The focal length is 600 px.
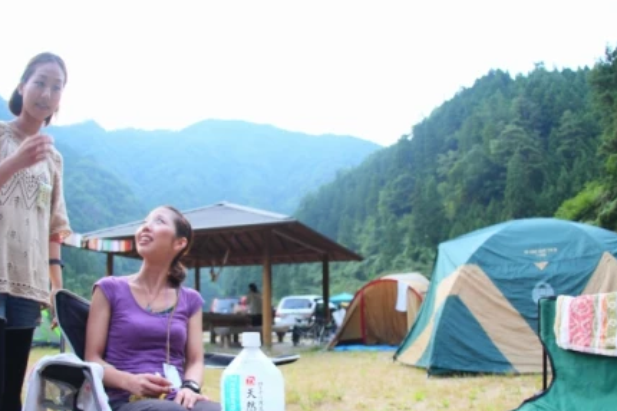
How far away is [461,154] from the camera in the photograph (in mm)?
42075

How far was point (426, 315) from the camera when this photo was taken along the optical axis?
292 inches

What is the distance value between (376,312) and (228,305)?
1031 cm

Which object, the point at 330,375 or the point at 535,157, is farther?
the point at 535,157

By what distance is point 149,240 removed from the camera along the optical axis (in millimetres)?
2239

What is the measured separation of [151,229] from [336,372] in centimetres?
525

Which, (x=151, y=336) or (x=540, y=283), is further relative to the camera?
(x=540, y=283)

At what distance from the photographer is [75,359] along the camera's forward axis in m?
1.84

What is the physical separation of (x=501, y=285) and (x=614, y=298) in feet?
14.6

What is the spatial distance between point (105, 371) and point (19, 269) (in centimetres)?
49

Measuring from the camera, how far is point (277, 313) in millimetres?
18203

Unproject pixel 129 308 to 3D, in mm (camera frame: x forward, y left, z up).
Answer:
(2229, 659, -383)

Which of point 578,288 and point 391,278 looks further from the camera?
point 391,278

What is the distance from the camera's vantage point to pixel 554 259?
665 centimetres

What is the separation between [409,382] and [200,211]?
6592 mm

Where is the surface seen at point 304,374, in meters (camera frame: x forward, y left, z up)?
(7.13, 0.04, -2.04)

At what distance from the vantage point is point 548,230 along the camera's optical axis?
682 centimetres

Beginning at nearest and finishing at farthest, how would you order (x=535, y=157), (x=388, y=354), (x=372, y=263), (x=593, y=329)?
(x=593, y=329), (x=388, y=354), (x=535, y=157), (x=372, y=263)

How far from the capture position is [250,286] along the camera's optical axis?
1257 centimetres

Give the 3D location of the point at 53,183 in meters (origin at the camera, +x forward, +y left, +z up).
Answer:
(2.48, 1.02, 0.08)

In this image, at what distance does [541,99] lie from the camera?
36698 millimetres

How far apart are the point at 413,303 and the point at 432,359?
4.44 m

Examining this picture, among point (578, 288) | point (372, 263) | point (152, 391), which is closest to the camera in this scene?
point (152, 391)
